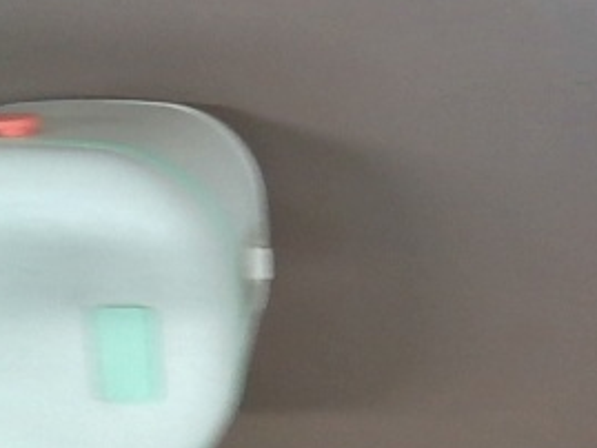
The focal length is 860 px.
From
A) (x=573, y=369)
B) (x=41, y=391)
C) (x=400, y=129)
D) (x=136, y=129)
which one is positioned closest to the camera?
(x=41, y=391)

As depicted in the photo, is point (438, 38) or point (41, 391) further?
point (438, 38)

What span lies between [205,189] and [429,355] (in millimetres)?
229

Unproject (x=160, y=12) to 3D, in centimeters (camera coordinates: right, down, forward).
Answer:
(-7.8, -12.3, 50.3)

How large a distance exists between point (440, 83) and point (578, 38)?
0.084 meters

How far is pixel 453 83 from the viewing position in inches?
19.53

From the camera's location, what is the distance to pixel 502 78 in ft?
1.613

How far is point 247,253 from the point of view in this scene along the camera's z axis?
1.417 feet

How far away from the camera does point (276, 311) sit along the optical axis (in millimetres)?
553

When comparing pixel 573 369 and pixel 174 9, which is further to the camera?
pixel 573 369

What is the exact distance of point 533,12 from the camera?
18.82 inches

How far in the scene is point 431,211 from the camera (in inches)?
20.51

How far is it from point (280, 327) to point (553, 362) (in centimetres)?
17.8

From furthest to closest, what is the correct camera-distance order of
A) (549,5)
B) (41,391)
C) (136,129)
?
(549,5) → (136,129) → (41,391)

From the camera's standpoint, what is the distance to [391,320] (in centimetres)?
54.6

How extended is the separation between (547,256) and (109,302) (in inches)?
11.08

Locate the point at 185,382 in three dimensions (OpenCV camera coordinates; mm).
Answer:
(-47, 67, 373)

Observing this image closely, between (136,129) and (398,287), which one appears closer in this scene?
(136,129)

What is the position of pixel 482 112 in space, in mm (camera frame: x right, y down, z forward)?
(110, -67, 499)

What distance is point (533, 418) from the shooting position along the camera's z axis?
1.824 feet

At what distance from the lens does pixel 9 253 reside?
359 mm

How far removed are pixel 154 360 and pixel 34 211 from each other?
77mm

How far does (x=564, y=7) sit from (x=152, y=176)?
263 millimetres
